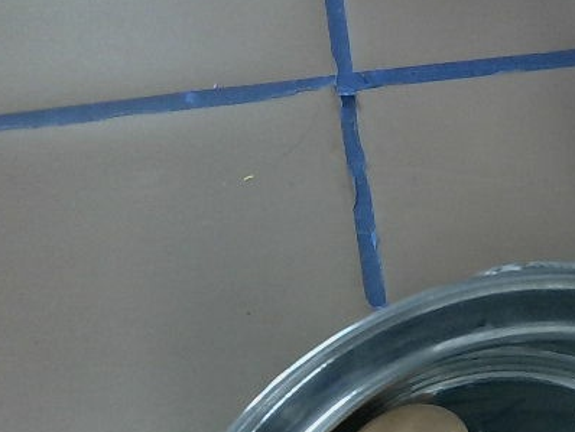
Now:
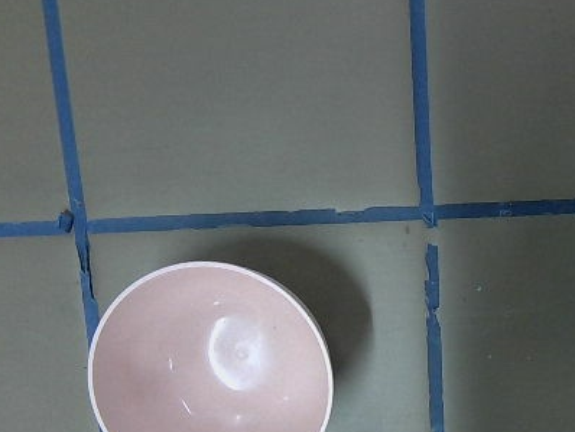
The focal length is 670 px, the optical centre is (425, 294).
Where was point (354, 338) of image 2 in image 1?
out of view
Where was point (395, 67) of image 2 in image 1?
out of view
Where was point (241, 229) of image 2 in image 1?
out of view
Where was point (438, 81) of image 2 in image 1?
out of view
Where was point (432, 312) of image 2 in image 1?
out of view
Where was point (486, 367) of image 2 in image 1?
out of view
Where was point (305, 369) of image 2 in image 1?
out of view
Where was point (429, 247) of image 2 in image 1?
out of view
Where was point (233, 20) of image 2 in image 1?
out of view
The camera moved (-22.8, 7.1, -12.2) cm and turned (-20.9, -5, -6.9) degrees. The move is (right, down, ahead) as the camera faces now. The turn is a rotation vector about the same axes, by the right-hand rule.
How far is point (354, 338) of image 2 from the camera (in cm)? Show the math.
Match in image 1: out of view, so can't triangulate
Depth ~ 46.8 cm
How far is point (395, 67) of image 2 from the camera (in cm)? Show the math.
Match in image 1: out of view, so can't triangulate
Depth ~ 43.7 cm
